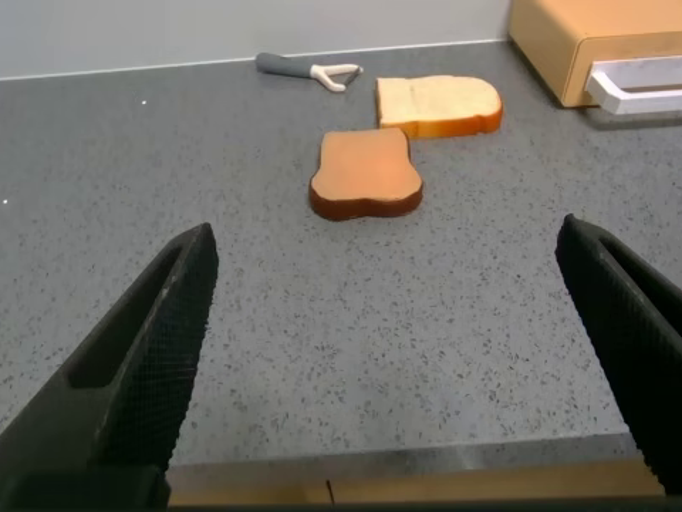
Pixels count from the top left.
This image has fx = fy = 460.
Any idea how far the surface at <478, 470> is from the surface at <415, 282>? Use centimeters. Leave out the unit.
Answer: 13.3
Which one is closer up, the surface at <30, 435> or the surface at <387, 421>?
Answer: surface at <30, 435>
In terms of distance from the camera, by what margin does the surface at <415, 282> exceed the surface at <309, 487>? Use centimeters. Leave out the unit.
Answer: 7.4
